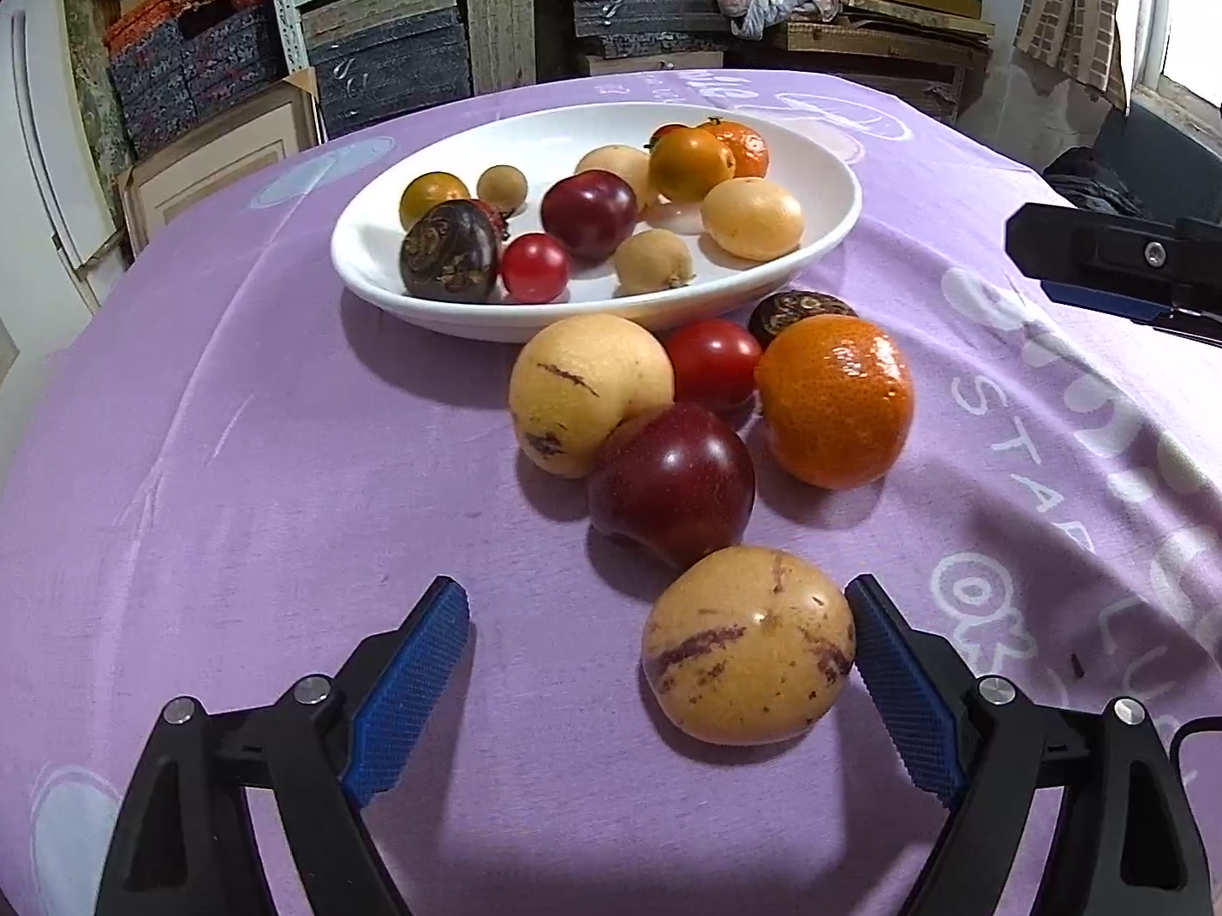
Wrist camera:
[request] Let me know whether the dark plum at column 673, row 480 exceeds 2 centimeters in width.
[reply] yes
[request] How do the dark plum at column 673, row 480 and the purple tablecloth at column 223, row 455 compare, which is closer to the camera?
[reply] the dark plum
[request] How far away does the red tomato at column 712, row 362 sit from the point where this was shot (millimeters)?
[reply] 155 millimeters
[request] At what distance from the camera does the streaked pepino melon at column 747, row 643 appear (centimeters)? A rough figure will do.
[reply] 9 centimeters
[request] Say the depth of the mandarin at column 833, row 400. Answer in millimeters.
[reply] 123 millimeters
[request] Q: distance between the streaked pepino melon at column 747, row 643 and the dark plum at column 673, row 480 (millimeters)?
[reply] 40 millimeters
